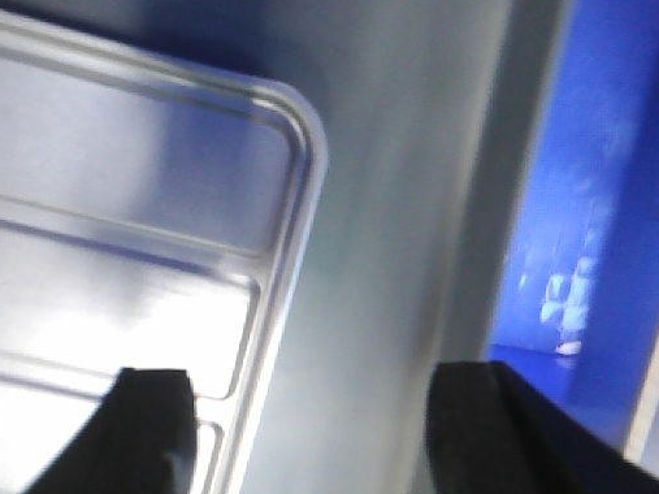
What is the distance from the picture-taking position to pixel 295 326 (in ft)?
0.599

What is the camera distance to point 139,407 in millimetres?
95

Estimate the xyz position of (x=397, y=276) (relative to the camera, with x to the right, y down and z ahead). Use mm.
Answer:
(18, 8, 172)

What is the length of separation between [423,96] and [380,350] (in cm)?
7.2

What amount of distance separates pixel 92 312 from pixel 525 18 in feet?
0.446

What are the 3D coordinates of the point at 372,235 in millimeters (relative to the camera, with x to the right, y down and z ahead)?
(11, -3, 169)

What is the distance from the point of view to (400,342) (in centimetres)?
17.6

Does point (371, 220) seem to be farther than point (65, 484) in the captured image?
Yes

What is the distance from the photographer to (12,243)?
0.506 ft

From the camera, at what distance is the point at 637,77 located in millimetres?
168

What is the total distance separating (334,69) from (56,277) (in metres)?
0.096

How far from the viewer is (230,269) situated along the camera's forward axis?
15.9 cm

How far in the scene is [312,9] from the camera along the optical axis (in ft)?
0.598

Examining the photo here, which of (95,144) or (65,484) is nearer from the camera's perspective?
(65,484)

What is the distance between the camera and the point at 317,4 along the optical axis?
0.182 metres

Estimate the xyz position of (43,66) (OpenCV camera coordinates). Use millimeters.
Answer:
(-69, -43, 151)

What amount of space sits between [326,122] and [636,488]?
0.134 meters

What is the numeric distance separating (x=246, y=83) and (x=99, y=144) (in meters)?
0.045

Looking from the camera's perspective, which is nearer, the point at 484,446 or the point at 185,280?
the point at 484,446

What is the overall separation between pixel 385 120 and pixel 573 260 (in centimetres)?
6.5

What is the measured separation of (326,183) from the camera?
7.01 inches
